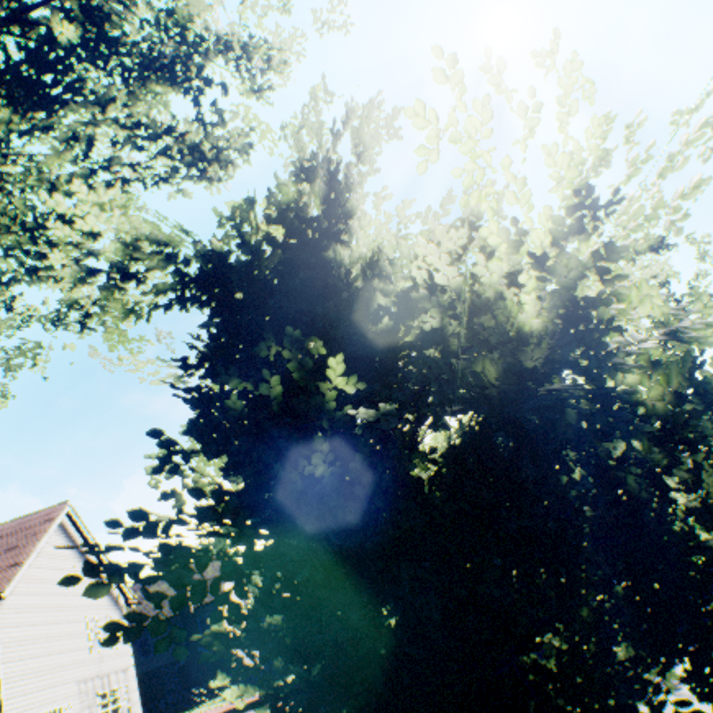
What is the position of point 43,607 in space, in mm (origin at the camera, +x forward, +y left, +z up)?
(20967, 12723, -10251)

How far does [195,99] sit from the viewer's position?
25.1 feet

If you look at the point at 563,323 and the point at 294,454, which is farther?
the point at 294,454

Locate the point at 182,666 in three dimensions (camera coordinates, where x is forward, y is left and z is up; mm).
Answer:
(41673, 14153, -25388)

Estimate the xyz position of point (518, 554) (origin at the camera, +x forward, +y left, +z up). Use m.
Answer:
(2.40, -0.76, -0.93)

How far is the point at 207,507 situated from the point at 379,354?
5.06 feet

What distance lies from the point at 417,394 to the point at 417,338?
0.42 metres

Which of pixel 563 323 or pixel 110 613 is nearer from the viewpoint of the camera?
pixel 563 323

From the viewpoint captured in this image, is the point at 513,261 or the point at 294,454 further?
the point at 513,261

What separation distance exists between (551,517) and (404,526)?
0.65 metres

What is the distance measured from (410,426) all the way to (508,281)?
117 cm

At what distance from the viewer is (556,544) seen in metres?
2.17

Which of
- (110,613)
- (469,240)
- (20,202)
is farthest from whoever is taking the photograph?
(110,613)

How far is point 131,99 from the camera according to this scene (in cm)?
739

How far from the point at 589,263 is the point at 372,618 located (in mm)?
1905

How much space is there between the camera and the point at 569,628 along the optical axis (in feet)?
9.28

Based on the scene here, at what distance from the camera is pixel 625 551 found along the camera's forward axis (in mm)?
2481

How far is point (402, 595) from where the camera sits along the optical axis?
248cm

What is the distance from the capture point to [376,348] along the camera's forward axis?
3581 mm

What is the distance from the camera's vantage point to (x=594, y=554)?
84.8 inches

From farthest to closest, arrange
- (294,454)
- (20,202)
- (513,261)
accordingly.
(20,202)
(513,261)
(294,454)

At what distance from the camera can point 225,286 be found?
377cm

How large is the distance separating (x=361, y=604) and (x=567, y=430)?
4.30ft
